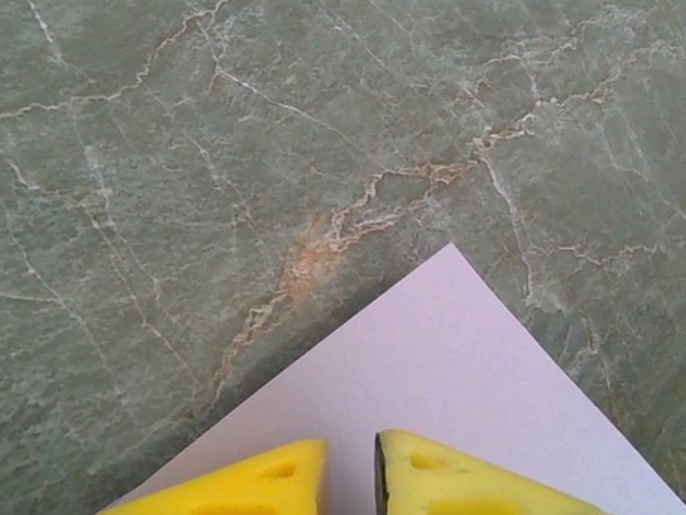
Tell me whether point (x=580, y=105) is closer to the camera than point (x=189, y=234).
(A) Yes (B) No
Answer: B
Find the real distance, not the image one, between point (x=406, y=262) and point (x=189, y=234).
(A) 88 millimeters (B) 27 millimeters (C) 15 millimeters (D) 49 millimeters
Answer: D
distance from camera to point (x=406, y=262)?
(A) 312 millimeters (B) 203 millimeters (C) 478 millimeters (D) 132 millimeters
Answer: D
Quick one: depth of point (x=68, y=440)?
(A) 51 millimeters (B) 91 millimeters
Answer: B
